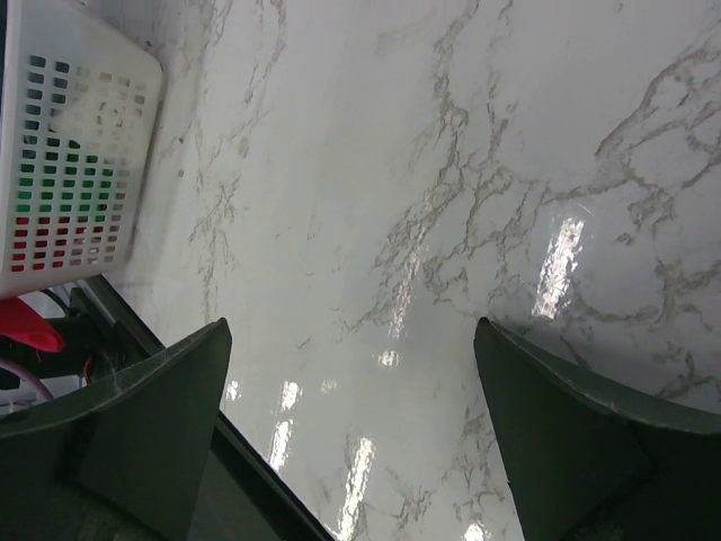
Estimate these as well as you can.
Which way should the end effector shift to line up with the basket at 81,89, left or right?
Left, as far as I can tell.

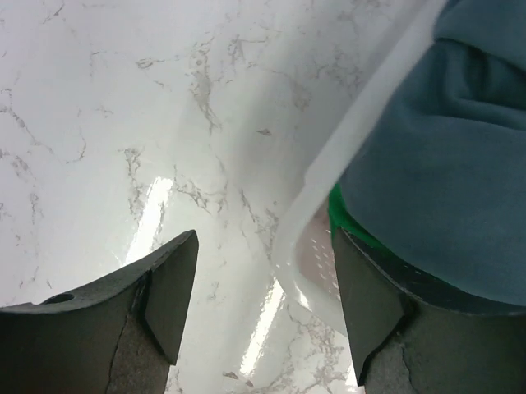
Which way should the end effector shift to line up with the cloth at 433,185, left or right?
Right, as far as I can tell.

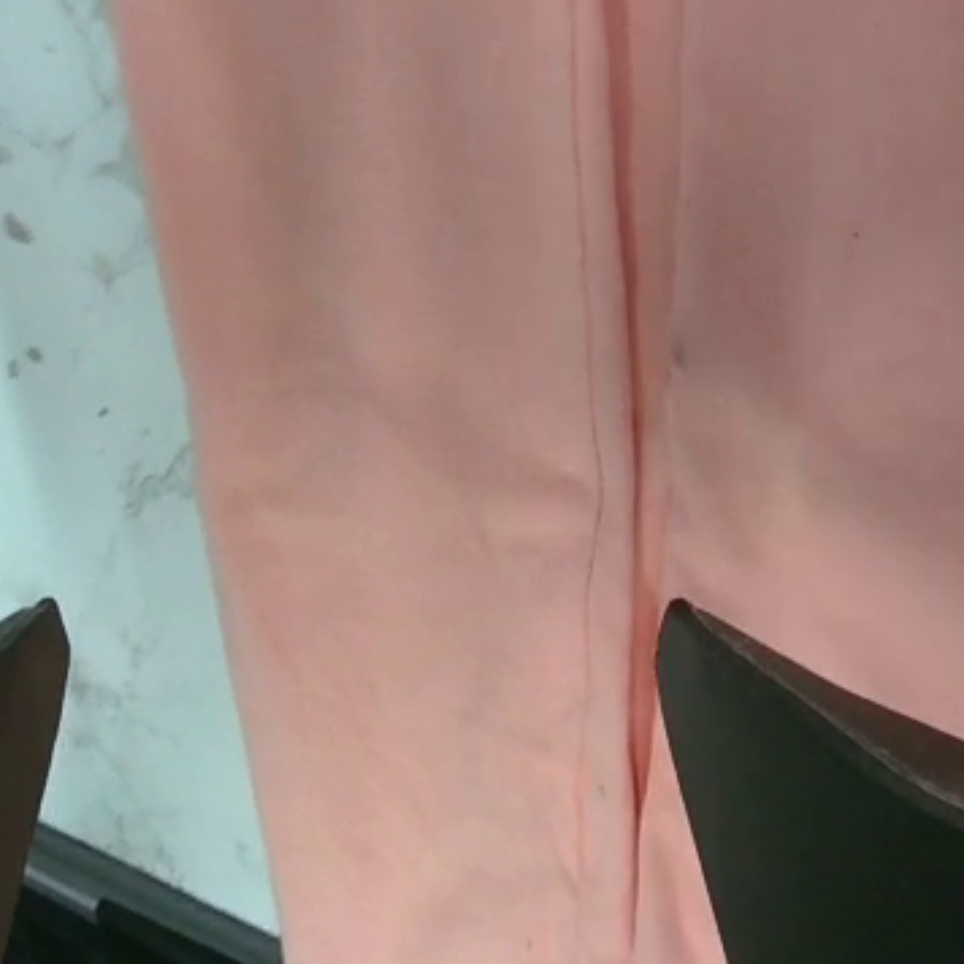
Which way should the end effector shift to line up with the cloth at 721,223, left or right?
Right, as far as I can tell.

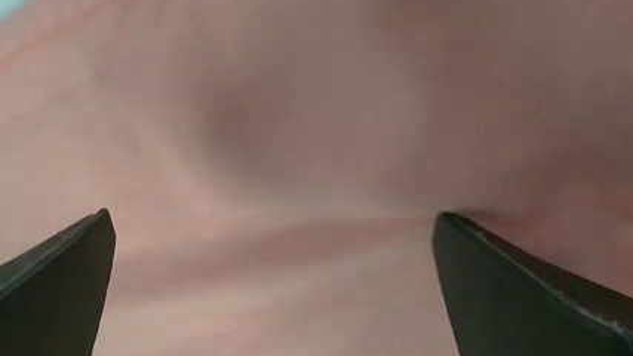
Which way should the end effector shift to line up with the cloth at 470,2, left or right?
Right, as far as I can tell.

